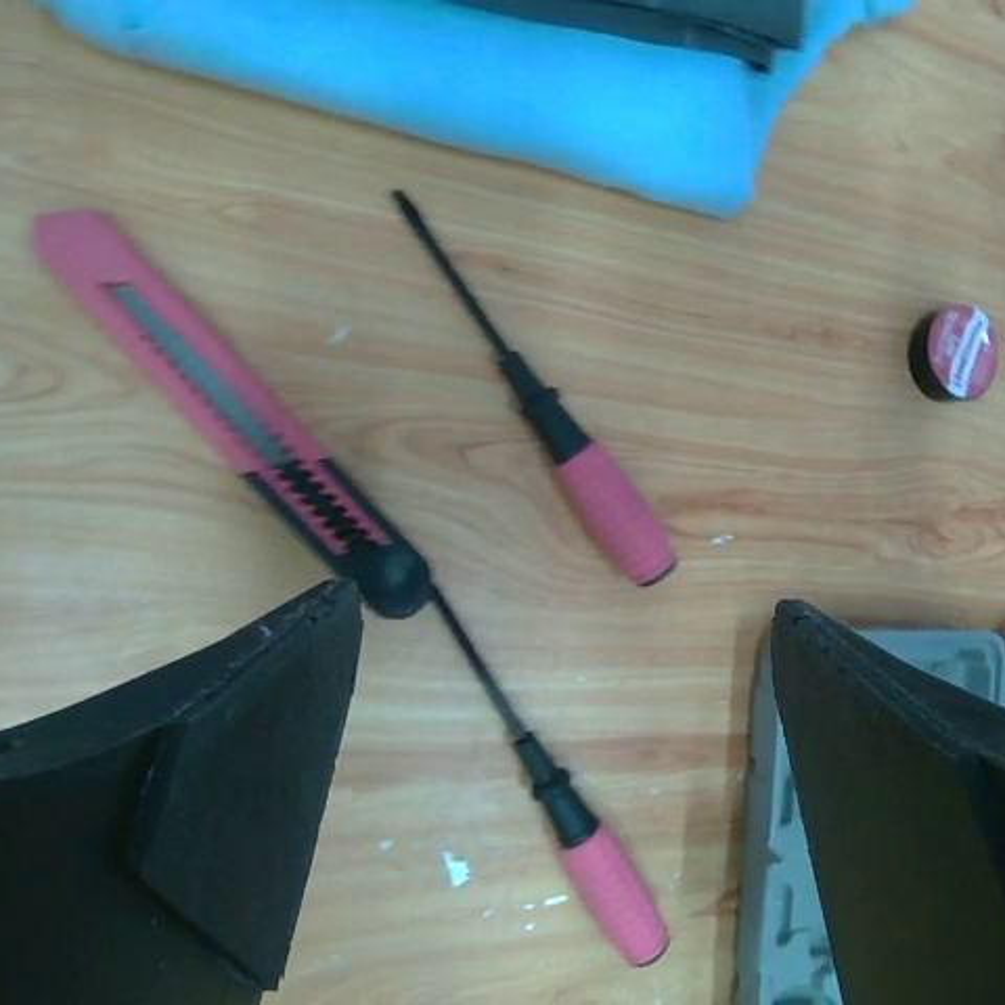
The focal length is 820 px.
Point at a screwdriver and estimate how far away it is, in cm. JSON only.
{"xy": [610, 507], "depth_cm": 29.0}
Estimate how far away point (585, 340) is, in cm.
30.6
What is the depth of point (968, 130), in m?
0.376
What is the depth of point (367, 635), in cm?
27.8
